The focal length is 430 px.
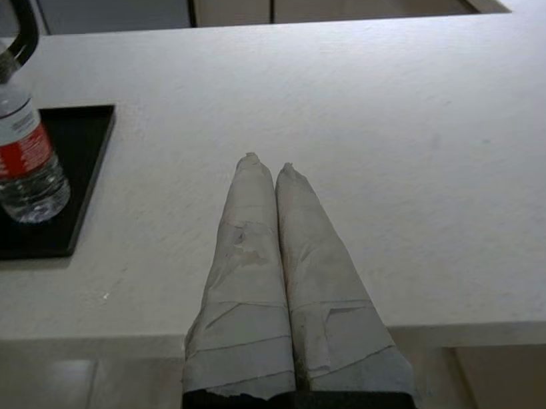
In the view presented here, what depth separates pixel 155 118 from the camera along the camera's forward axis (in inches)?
19.58

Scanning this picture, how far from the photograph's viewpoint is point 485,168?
45.0cm

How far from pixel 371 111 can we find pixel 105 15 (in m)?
1.611

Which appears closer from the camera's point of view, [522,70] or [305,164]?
[305,164]

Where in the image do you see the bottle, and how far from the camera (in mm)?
(1, 130), 315 mm

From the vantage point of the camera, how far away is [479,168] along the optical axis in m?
0.448

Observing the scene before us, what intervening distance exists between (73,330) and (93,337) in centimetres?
1.7

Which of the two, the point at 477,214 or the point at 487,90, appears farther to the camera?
the point at 487,90

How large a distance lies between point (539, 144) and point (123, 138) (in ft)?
1.484

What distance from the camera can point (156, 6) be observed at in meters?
1.731

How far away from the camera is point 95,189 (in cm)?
40.7

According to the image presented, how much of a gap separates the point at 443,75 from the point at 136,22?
5.094 ft

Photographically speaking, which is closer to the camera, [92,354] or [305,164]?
[92,354]

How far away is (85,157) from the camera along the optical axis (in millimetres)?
443

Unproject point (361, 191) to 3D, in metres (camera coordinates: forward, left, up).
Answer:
(0.417, -0.082, 0.012)

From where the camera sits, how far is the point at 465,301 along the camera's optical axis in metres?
0.345

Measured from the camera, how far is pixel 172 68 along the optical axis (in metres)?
0.583

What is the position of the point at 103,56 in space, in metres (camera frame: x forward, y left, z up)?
(0.608, 0.248, 0.217)
